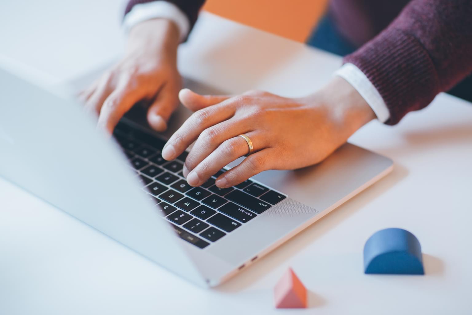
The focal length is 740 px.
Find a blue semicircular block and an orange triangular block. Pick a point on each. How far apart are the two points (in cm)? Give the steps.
Blue semicircular block: pixel (393, 253), depth ≈ 57.9 cm
Orange triangular block: pixel (289, 292), depth ≈ 55.7 cm
Gap in the image plane ≈ 8.7 cm
Depth gap = 57.9 − 55.7 = 2.2 cm
Total distance = √(gap in the image plane² + depth gap²) = √(8.7² + 2.2²) = 9.0 cm
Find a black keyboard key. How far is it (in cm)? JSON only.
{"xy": [248, 201], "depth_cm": 65.8}
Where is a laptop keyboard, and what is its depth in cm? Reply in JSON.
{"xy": [187, 200], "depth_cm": 66.0}
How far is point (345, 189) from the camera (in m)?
0.675
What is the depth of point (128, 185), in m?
0.527
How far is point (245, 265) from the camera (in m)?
0.595
